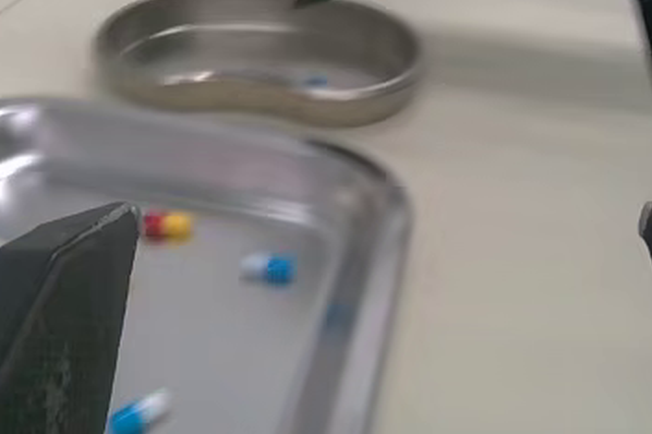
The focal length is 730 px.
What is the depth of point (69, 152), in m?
0.327
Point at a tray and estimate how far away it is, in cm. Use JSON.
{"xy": [337, 63], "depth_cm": 39.9}
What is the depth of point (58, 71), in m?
0.387
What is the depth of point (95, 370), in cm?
8.2
